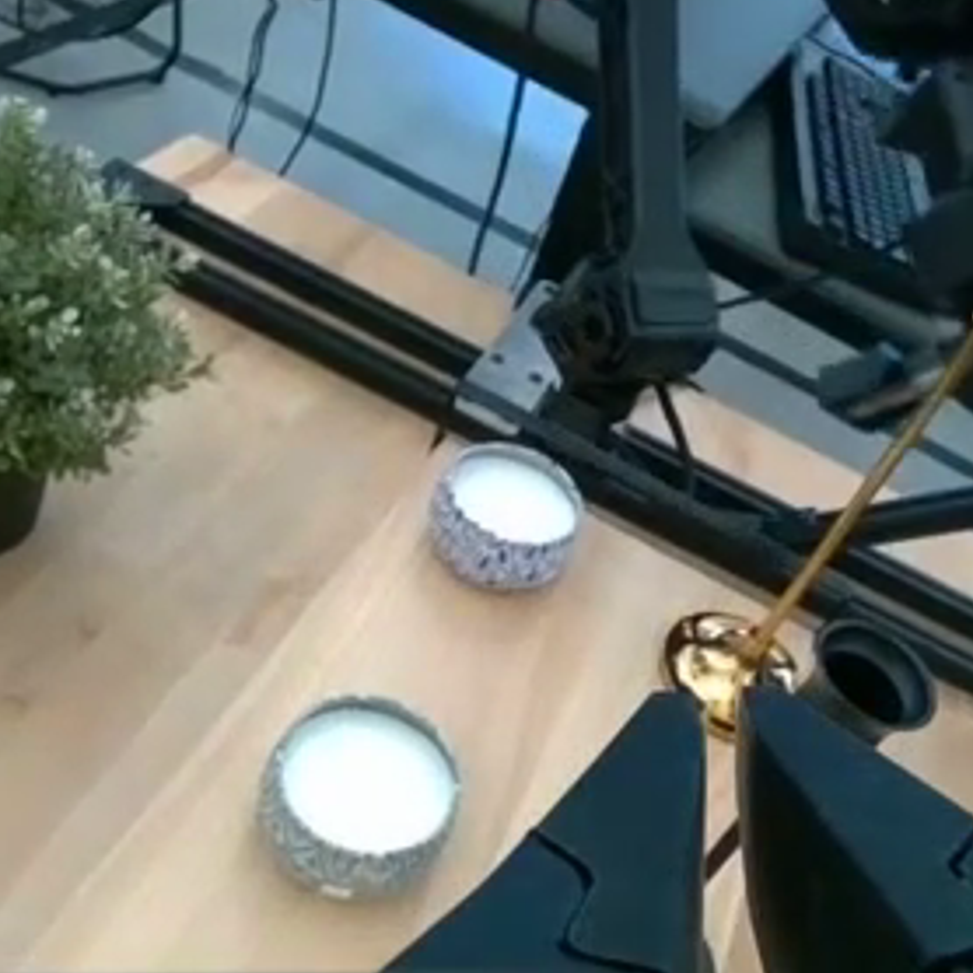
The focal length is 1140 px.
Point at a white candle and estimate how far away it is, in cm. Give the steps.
Pixel: (365, 764)
Edge pixels: (289, 752), (445, 814)
Size in pixels = √((445 − 289)² + (814 − 752)²) = 168 px
True size ≈ 5.3 cm
Depth = focal length × true size / size in pixels = 1140 × 5.3 / 168 = 36.0 cm
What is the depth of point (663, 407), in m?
0.776
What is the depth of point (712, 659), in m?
0.481
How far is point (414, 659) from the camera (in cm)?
43.6
